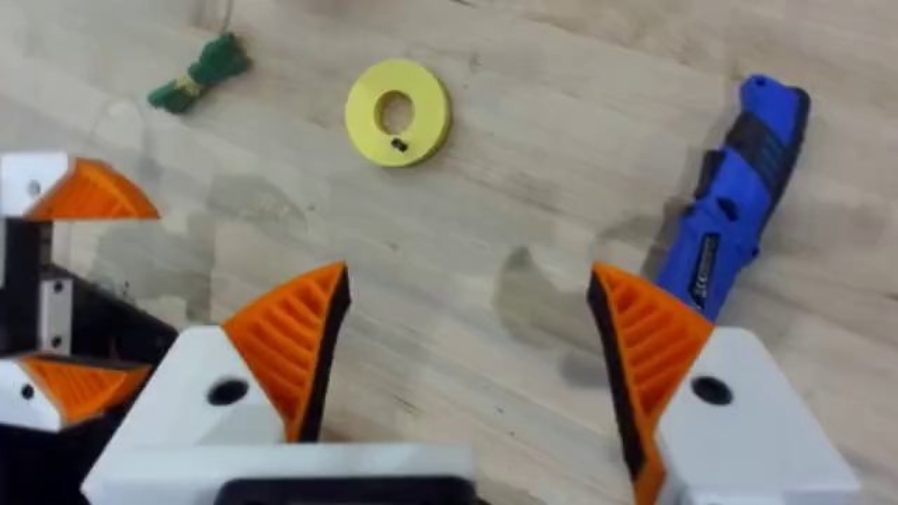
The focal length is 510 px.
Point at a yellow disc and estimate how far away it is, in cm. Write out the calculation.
Position in the image: (397, 76)
Opposite edges: (360, 77), (434, 150)
Size in the image = √((434 - 360)² + (150 - 77)²) = 104 px
True size ≈ 9.0 cm
Distance from the camera = focal length × true size / size in the image = 510 × 9.0 / 104 = 44.1 cm
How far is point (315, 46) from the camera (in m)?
0.458
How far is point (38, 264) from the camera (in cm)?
35.0
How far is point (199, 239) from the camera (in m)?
0.502
